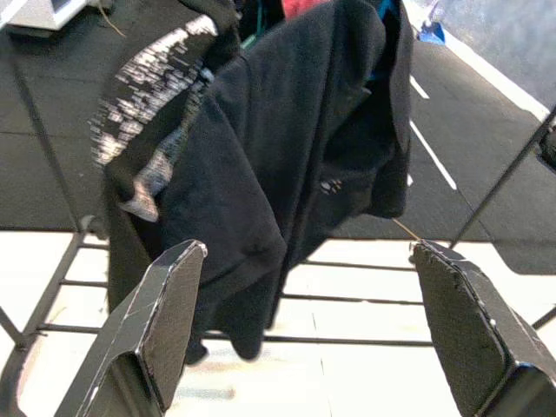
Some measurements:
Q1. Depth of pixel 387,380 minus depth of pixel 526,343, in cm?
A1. 81.5

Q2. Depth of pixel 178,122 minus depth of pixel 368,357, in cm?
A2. -58.9

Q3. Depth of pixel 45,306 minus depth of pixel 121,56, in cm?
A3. 54.9

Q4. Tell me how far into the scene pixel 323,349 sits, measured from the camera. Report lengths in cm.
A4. 90.9

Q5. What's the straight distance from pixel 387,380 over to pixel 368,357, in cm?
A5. 6.8

